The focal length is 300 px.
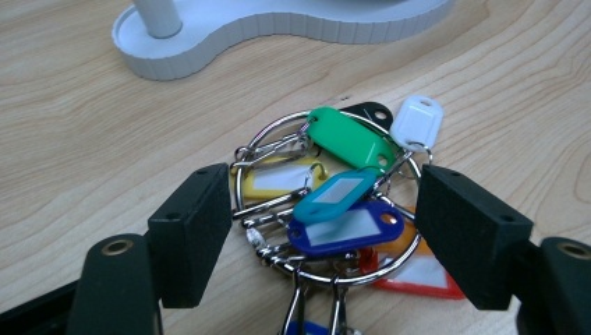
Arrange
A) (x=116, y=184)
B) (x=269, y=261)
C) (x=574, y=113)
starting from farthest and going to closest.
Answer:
(x=574, y=113) → (x=116, y=184) → (x=269, y=261)

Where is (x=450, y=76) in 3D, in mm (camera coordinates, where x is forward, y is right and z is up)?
(180, 93, 55)

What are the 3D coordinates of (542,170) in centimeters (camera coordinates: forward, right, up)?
(15.2, 12.5, -0.2)

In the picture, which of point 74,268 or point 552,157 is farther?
point 552,157

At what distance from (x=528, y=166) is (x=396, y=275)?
9.4 cm

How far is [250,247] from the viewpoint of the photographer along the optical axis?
5.20 inches

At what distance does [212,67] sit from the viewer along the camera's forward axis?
180mm

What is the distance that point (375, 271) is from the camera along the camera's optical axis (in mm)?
121

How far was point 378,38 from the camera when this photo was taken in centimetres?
18.9

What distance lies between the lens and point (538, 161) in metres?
0.155

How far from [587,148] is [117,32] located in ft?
0.871

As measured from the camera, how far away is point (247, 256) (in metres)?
0.130

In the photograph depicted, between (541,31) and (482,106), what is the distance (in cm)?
8.5

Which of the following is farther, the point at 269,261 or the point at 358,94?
the point at 358,94

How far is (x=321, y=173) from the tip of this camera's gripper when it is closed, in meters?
0.031

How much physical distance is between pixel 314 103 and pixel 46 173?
0.139 metres

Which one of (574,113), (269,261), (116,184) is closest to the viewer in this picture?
(269,261)

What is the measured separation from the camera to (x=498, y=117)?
0.167 metres

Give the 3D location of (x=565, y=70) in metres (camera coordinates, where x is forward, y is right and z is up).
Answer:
(0.184, 0.165, 0.059)

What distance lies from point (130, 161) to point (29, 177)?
0.154 ft

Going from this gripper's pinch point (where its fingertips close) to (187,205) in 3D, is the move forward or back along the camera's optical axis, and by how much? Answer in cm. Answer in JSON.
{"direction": "back", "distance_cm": 4.3}

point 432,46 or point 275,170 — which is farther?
point 432,46

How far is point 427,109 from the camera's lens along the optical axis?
160mm

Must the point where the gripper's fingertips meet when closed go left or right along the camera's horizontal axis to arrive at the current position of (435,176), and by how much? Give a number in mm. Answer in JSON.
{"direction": "right", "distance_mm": 30}

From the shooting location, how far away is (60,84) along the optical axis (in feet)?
0.567

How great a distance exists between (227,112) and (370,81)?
0.084 m

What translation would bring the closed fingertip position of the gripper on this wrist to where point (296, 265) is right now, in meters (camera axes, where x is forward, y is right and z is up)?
(0.007, -0.009, -0.032)
